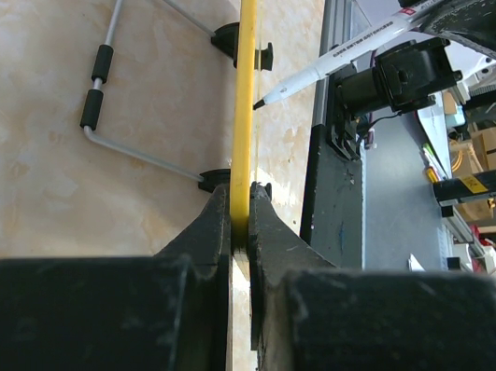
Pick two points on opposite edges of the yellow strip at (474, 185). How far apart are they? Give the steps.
Physical span ≈ 4.4 cm
Edge pixels: (465, 176), (481, 192)
Span in pixels = √((481 − 465)² + (192 − 176)²) = 23 px
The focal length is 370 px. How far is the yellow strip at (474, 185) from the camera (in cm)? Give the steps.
Depth = focal length × physical span / span in pixels = 370 × 4.4 / 23 = 70.8 cm
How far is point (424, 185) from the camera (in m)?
0.781
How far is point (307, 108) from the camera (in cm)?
48.1
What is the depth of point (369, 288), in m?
0.037
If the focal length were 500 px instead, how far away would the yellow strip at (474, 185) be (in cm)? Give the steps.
Depth = focal length × physical span / span in pixels = 500 × 4.4 / 23 = 95.7 cm
